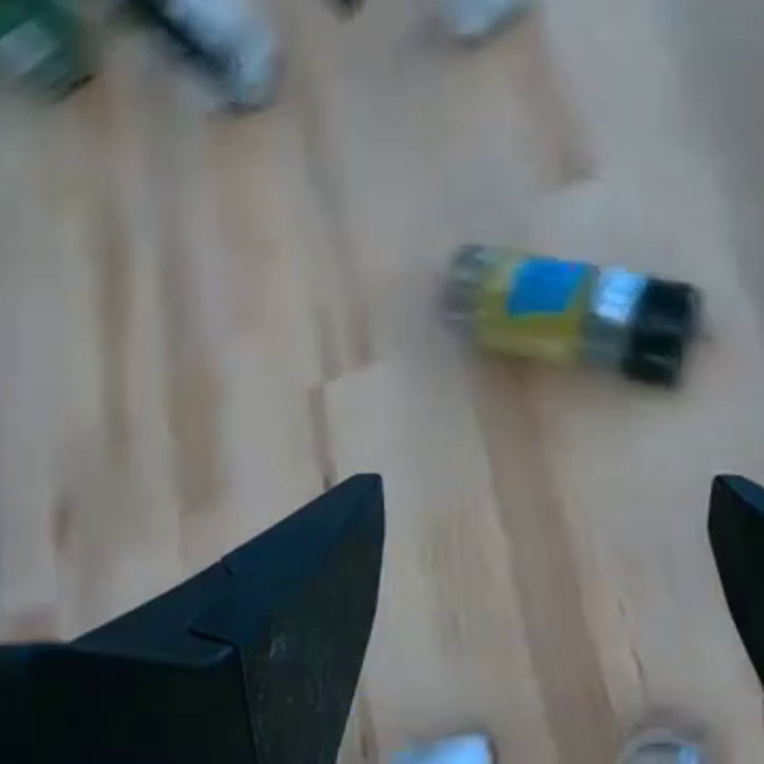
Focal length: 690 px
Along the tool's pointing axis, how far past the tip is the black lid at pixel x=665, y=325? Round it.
16 cm more.
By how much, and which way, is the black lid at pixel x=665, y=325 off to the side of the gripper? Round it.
Just about 6 cm to the right.
